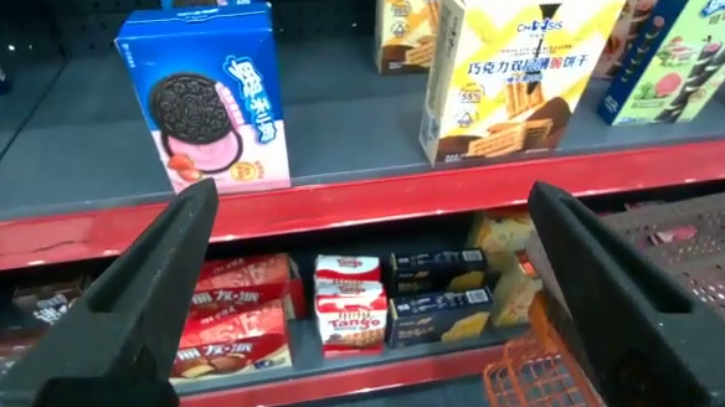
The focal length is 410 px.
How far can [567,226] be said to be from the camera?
0.104 meters

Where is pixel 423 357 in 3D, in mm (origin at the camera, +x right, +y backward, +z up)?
(100, -671, -256)

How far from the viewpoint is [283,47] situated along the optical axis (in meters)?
0.518

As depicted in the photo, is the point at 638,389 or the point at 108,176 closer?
the point at 638,389

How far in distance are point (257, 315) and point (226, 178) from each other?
33.8 centimetres

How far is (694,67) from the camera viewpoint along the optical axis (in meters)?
0.363

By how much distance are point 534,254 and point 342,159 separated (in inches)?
8.01

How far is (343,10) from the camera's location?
52.2 cm

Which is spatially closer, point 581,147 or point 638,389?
point 638,389

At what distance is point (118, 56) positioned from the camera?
491 millimetres

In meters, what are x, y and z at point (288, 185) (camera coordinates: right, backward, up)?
(-0.060, -0.322, 0.014)

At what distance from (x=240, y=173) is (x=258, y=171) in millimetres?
14

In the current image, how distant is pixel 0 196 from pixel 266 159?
228mm

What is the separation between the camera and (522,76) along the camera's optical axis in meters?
0.300

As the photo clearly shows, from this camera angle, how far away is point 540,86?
30.9 cm

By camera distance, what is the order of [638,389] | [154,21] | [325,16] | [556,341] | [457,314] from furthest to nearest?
1. [457,314]
2. [325,16]
3. [556,341]
4. [154,21]
5. [638,389]

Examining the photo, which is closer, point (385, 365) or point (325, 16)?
point (325, 16)

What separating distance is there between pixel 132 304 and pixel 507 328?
0.743 m

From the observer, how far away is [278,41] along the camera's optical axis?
526 millimetres

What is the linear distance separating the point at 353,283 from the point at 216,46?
43.0 centimetres

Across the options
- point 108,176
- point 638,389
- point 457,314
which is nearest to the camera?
point 638,389

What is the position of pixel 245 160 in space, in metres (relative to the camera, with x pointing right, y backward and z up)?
(-0.087, -0.295, 0.032)

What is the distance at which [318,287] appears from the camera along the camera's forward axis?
58.8 centimetres
